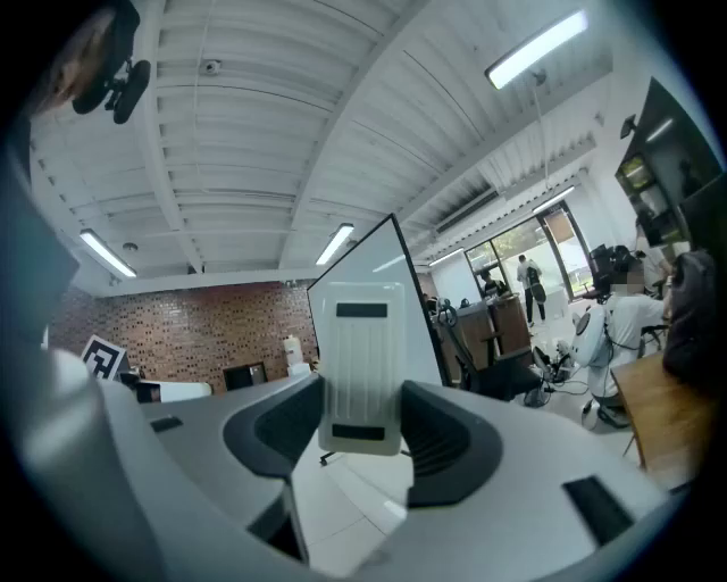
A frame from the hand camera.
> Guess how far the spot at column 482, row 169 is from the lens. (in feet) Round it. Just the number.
7
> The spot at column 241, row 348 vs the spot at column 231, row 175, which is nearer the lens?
spot at column 231, row 175
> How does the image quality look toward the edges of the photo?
The edges are strongly curved by the wide-angle lens and fade into black at the corners.
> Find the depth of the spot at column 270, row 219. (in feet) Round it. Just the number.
7
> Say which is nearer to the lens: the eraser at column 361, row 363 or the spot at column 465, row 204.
eraser at column 361, row 363
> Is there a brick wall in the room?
Yes, in the background.
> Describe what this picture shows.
A fisheye view shows a gripper holding a flat, whitish rectangular object in a bright room with a brick wall, a white ceiling, desks and a few people near large windows.
